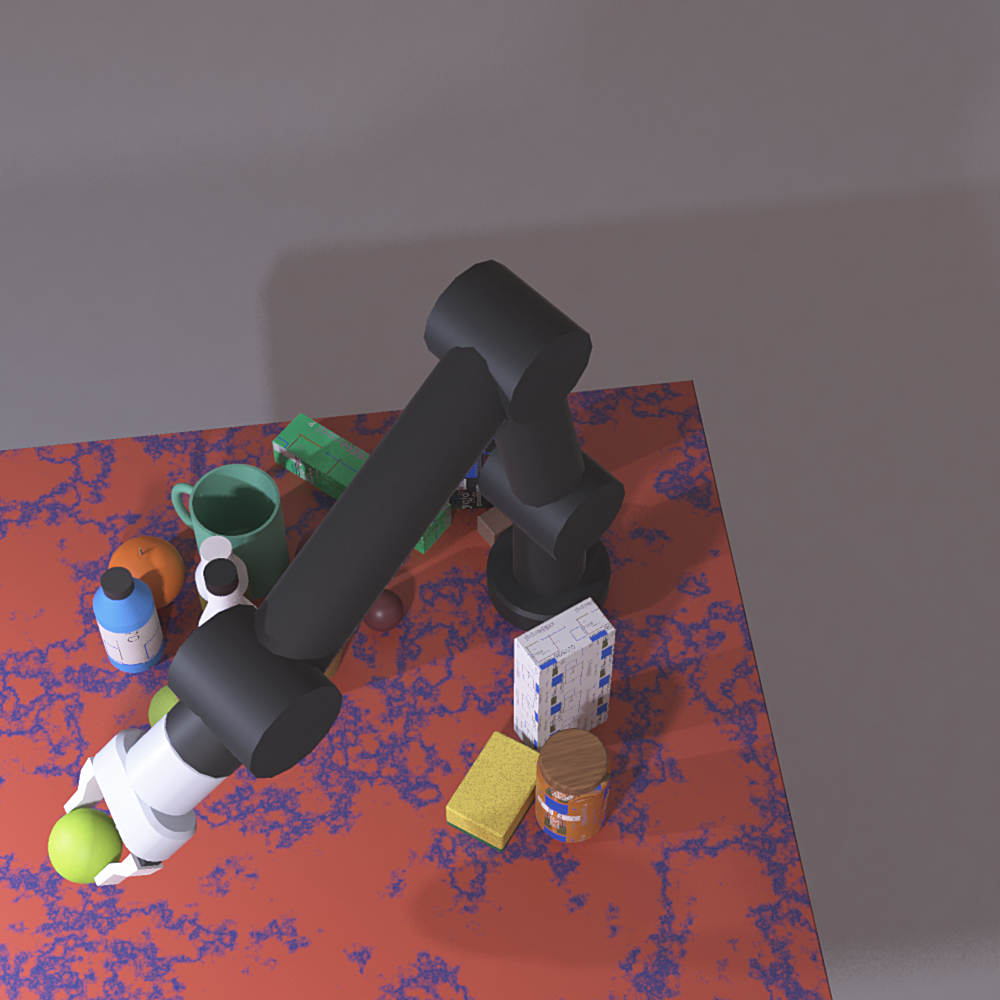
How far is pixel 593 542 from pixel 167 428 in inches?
48.81

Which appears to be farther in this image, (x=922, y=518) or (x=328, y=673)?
(x=922, y=518)

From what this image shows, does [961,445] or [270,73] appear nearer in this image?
[961,445]

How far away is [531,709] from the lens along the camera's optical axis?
1.923 m

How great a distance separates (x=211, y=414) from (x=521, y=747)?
1260 mm

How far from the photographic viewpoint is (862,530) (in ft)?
9.720

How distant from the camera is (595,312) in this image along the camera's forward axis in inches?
125.51

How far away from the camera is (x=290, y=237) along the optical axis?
327.4 cm

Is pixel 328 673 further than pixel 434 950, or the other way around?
pixel 328 673

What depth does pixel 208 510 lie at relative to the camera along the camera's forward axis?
2076mm

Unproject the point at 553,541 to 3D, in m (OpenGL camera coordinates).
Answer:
(0.049, -0.038, -1.914)

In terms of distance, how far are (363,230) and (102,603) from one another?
1.424 metres

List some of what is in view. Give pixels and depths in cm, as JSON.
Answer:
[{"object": "ball", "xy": [385, 612], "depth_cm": 203.7}, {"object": "bottle", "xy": [128, 621], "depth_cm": 196.9}]

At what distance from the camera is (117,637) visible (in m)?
1.987

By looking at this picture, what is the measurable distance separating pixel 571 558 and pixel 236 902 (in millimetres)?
444

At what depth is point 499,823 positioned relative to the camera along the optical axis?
1.913 metres

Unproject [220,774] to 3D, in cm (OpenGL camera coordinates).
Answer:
(-22.2, -21.8, -165.1)

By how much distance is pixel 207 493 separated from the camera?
2056 mm
